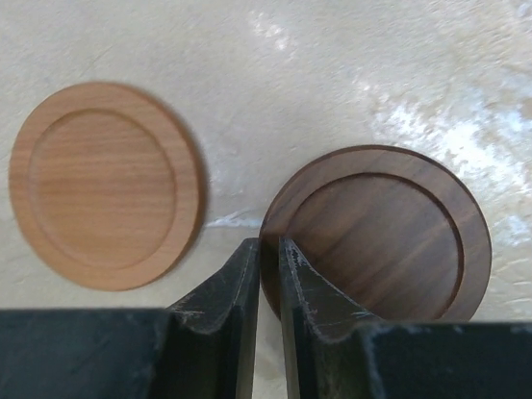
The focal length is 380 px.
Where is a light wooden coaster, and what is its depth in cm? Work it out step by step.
Pixel: (106, 186)
Edges: (32, 112), (178, 257)
Apparent size = √((178 − 32)² + (257 − 112)²) = 206 px
Actual size ≈ 8.8 cm
Distance = focal length × actual size ÷ apparent size = 380 × 8.8 ÷ 206 = 16.2 cm
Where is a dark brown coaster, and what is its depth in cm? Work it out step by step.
Pixel: (380, 217)
Edges: (261, 232), (488, 232)
Apparent size = 488 − 261 = 227 px
Actual size ≈ 8.3 cm
Distance = focal length × actual size ÷ apparent size = 380 × 8.3 ÷ 227 = 13.9 cm
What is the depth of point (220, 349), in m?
0.055
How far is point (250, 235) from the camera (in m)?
0.160
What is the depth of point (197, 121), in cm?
15.7
